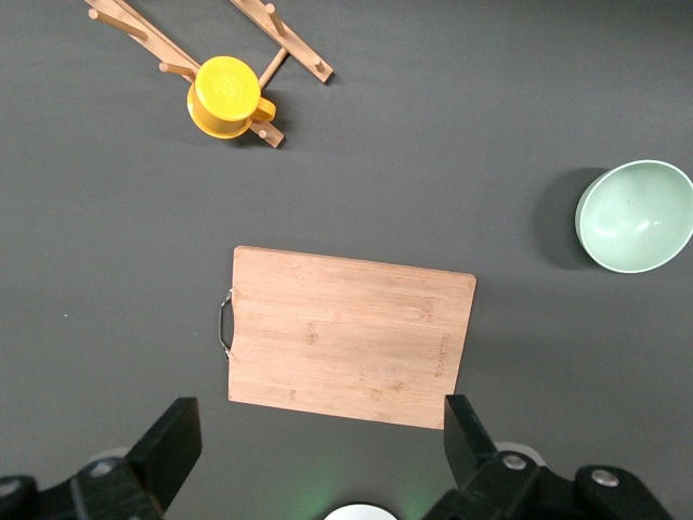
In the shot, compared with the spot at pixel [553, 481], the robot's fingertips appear higher.
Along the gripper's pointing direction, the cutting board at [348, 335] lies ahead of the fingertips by 42.7 centimeters.
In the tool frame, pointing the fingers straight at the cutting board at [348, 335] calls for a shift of 0.7 centimeters to the right and 7.6 centimeters down.
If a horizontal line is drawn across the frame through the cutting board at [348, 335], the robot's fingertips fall below it.
